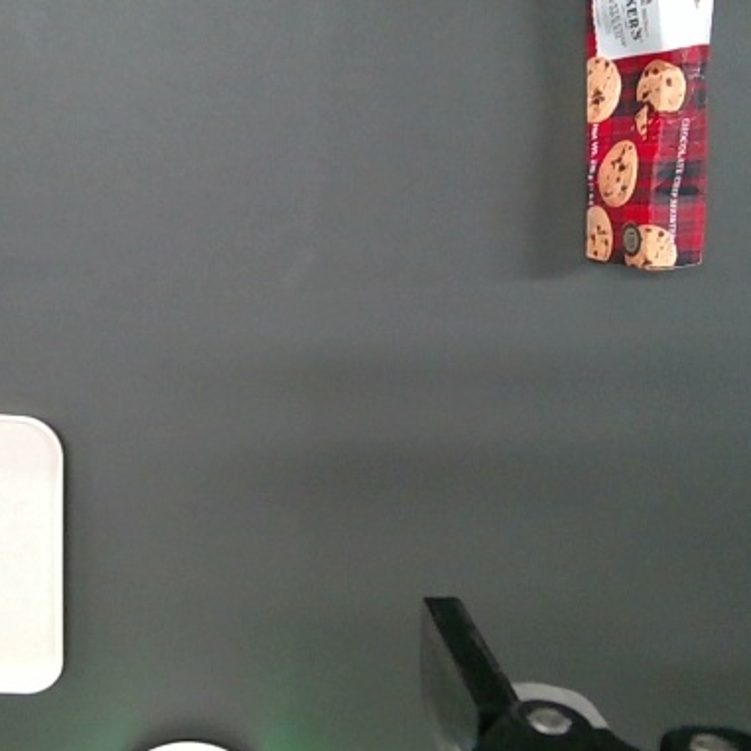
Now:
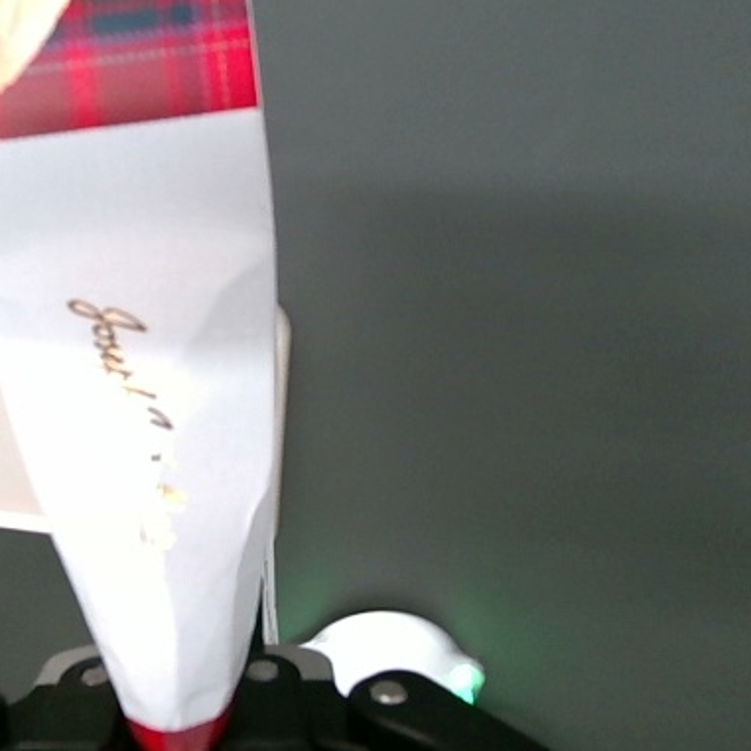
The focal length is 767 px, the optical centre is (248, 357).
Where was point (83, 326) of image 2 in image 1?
moved
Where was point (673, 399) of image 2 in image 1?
[430, 501]
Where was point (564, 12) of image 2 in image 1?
[296, 161]
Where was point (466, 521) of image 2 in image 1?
[257, 635]
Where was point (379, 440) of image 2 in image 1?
[165, 558]
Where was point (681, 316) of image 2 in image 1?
[427, 424]
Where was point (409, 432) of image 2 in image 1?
[193, 548]
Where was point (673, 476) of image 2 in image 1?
[441, 575]
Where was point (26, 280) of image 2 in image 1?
moved
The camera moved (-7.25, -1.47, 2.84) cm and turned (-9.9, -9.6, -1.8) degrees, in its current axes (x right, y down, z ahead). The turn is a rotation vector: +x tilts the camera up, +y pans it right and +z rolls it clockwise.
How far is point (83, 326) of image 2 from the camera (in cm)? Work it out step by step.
In image 1: it moved, so can't triangulate
Estimated depth: about 10.0 cm
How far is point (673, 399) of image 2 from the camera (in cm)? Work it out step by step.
In image 1: (430, 501)
Lens distortion: small
Corrected for the turn = (430, 501) rotated by (9.9, 9.6, 1.8) degrees = (565, 379)
Parallax in x = 565 - 673 = -108 px
Pixels from centre = 565 - 248 = 317 px
Depth = (focal length * move right - pixels from centre * move ahead) / parallax = (767 * (-7.25) - 317 * 2.84) / (-108) = (-5560.75 - 900.28) / (-108) = -6461.03 / (-108) = 59.8 cm
